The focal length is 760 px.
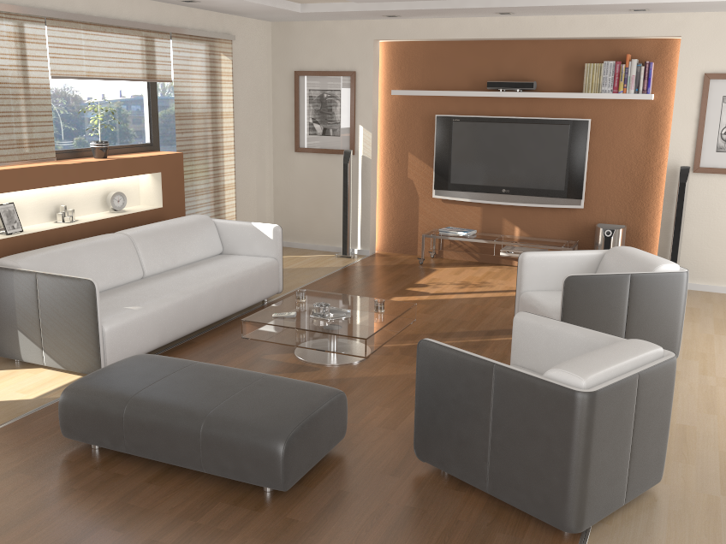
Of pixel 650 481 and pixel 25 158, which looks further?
pixel 25 158

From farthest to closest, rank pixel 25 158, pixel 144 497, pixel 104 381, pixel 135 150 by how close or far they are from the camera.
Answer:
pixel 135 150
pixel 25 158
pixel 104 381
pixel 144 497

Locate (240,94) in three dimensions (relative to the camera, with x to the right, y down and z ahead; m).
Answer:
(-1.29, -1.86, 8.00)

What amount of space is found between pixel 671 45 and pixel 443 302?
3.25 metres

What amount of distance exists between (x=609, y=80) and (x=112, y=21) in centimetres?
449

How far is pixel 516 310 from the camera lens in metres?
5.58

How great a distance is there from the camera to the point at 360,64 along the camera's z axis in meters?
8.08

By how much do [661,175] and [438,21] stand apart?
2.67 meters

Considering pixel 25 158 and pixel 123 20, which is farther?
pixel 123 20

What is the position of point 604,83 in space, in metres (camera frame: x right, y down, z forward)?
(2.30, -1.80, 7.23)

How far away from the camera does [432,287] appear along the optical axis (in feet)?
23.3

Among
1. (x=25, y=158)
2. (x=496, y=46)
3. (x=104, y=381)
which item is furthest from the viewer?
(x=496, y=46)

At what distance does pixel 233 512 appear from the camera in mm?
3252

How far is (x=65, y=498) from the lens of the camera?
3.35m

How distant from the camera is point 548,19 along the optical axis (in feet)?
23.7

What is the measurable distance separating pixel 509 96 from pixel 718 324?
299 cm

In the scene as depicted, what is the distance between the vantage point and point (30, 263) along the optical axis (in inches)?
192

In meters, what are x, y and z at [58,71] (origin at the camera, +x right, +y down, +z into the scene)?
(-2.28, -1.50, 5.72)

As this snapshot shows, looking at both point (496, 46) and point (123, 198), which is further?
point (496, 46)

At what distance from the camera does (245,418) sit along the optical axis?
11.1 ft

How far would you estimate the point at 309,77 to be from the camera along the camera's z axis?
8.34 meters

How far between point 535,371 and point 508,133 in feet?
14.2

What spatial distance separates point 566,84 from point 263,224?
3373mm
